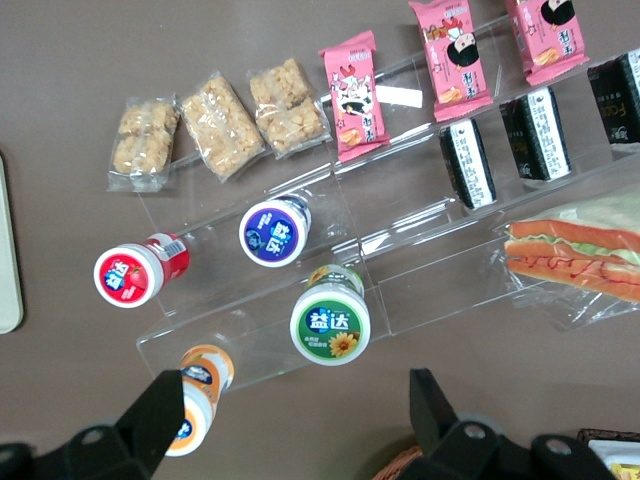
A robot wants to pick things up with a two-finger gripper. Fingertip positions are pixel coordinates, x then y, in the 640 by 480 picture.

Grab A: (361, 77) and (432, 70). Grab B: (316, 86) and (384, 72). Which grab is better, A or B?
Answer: B

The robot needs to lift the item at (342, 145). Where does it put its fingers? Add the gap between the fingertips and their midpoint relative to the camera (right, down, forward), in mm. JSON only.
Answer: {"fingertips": [[323, 108], [385, 94]], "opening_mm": 68, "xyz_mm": [32, -151, 418]}

